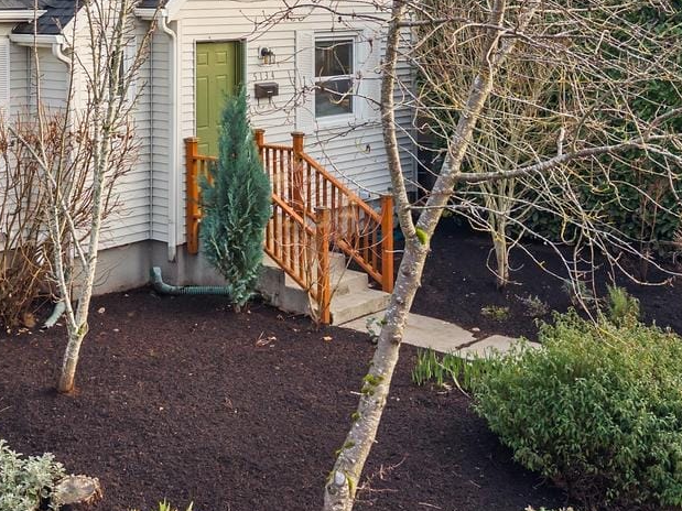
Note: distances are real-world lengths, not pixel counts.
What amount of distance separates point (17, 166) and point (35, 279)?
1.07 meters

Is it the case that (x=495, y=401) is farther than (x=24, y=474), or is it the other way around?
(x=495, y=401)

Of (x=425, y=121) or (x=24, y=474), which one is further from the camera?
(x=425, y=121)

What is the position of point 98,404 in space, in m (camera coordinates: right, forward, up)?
(-1.75, 7.21, -1.08)

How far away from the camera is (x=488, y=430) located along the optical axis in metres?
7.37

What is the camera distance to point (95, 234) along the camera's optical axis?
23.1ft

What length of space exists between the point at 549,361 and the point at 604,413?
502 mm

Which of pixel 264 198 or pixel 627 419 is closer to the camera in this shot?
pixel 627 419

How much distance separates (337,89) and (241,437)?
6591 millimetres

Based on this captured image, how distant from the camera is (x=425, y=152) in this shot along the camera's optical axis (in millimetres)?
14385

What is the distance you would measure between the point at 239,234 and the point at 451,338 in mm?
2217

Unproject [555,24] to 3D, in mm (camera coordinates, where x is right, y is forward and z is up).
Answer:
(1258, 6138, 1379)

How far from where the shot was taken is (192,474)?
6344 mm

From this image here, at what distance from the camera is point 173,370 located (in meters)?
8.18

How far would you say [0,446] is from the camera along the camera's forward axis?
20.0ft

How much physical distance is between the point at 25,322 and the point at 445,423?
390cm

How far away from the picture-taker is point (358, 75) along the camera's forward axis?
549cm

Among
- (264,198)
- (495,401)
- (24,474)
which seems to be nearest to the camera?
(24,474)

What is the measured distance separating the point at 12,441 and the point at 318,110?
698cm

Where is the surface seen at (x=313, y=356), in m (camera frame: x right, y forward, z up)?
(-0.26, 8.94, -0.86)

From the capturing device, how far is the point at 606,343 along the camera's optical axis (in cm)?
692

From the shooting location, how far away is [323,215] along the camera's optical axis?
9.90 metres

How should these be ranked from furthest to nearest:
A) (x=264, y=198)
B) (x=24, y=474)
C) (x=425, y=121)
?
(x=425, y=121)
(x=264, y=198)
(x=24, y=474)
